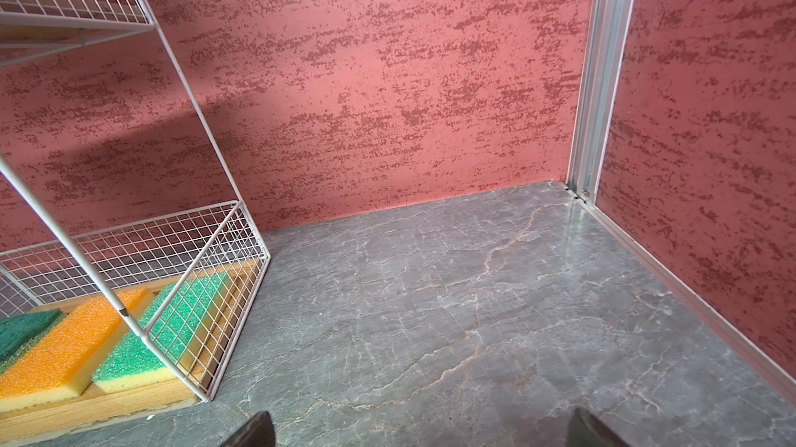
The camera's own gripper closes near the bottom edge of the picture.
Could you tell me how far to the left or right the bottom board located at (167, 396) is from the fingers, in cm? Just the number. Use signs: + is right.
=> -19.5
Is the green sponge located at (132, 369) right of the gripper or left of it?
=> left
Is the gripper going to be short of the green sponge located at (132, 369) even after moving 9.2 centimetres in the direction it points?
=> Yes.
